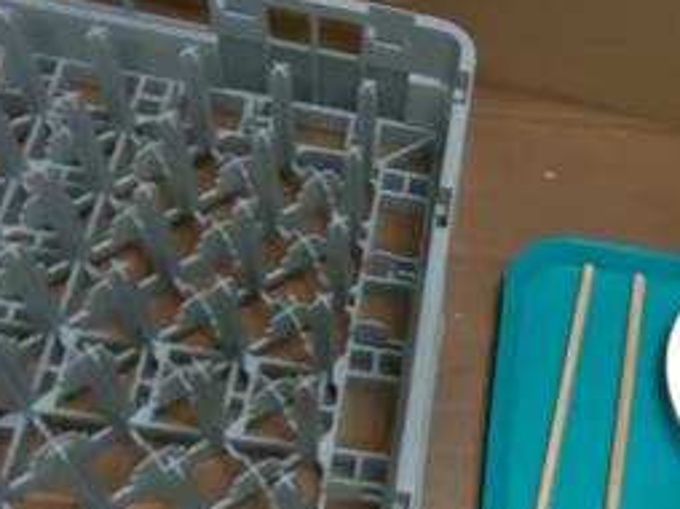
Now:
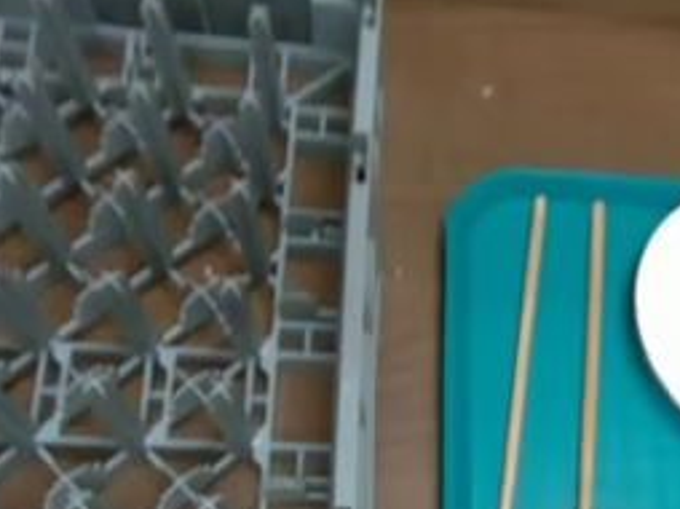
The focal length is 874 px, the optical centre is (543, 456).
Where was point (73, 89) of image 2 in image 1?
[199, 136]
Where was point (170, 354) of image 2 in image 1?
[254, 362]
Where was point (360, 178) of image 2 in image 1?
[441, 224]
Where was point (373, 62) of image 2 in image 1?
[461, 132]
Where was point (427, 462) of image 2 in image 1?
[469, 481]
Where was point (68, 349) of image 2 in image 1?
[166, 348]
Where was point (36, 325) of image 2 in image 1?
[144, 324]
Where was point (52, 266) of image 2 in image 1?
[161, 278]
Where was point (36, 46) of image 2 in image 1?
[171, 98]
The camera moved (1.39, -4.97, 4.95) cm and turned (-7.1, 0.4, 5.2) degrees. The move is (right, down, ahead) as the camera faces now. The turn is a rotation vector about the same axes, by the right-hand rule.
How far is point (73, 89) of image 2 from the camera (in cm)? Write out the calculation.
In image 1: (199, 136)
Lens distortion: small
Corrected for the turn = (199, 136) rotated by (7.1, -0.4, -5.2) degrees = (139, 41)
Parallax in x = 139 - 73 = 66 px
Pixels from centre = 139 - 543 = -404 px
Depth = (focal length * move right - pixels from centre * move ahead) / parallax = (874 * 1.39 - (-404) * 4.95) / 66 = (1214.86 - (-1999.8)) / 66 = 3214.66 / 66 = 48.7 cm
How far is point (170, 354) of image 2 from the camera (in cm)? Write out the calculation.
In image 1: (254, 362)
Lens distortion: small
Corrected for the turn = (254, 362) rotated by (7.1, -0.4, -5.2) degrees = (229, 278)
Parallax in y = 278 - 354 = -76 px
Pixels from centre = 278 - 456 = -178 px
Depth = (focal length * move down - pixels from centre * move ahead) / parallax = (874 * (-4.97) - (-178) * 4.95) / (-76) = (-4343.78 - (-881.1)) / (-76) = -3462.68 / (-76) = 45.6 cm
